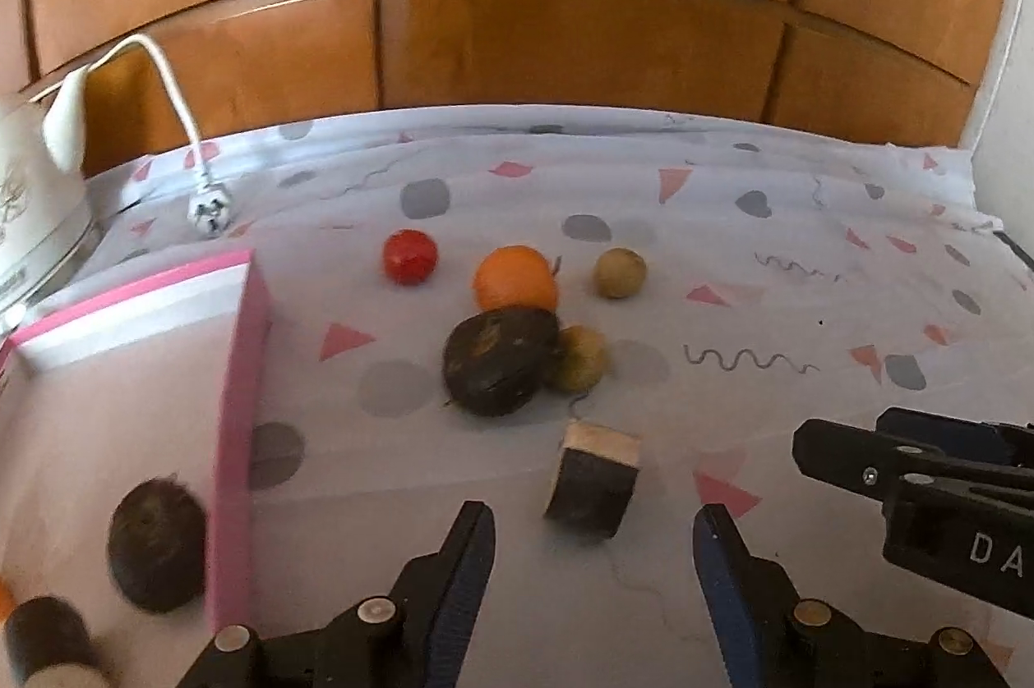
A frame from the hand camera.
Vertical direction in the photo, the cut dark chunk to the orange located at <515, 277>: up.
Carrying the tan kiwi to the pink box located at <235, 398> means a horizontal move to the left in the frame.
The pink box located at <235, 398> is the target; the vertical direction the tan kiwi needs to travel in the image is down.
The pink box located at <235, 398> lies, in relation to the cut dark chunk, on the left side of it in the image.
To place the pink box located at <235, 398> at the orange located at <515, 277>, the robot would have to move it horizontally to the right in the image.
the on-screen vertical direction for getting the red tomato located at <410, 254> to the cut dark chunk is down
